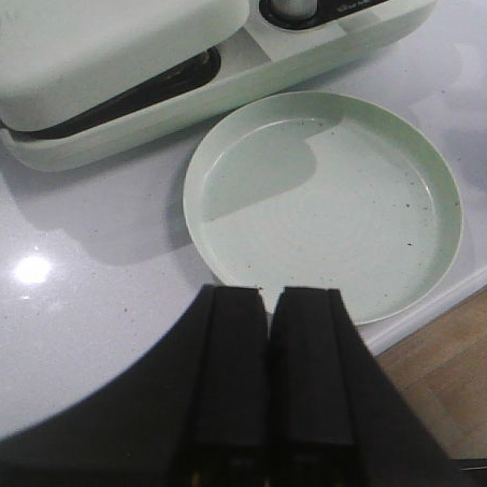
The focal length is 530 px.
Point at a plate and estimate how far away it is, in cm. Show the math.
Position in the image: (315, 188)
Endpoints: (184, 186), (461, 224)
Size in the image = sqrt((461 - 184)^2 + (224 - 186)^2) = 280 px
Physical size ≈ 18.3 cm
Depth = focal length * physical size / size in the image = 530 * 18.3 / 280 = 34.6 cm
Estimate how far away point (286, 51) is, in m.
0.367
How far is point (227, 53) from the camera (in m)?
0.362
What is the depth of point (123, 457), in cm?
6.4
